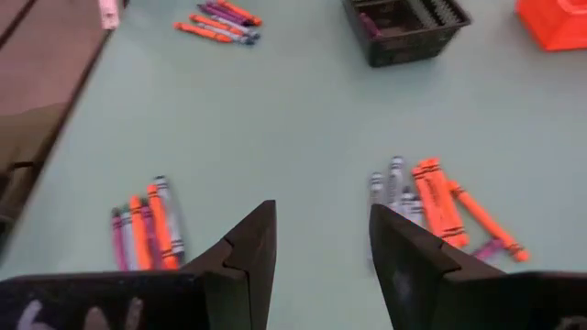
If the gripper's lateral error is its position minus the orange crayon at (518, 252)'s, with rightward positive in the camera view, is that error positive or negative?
negative

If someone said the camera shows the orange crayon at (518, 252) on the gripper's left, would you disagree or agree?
disagree

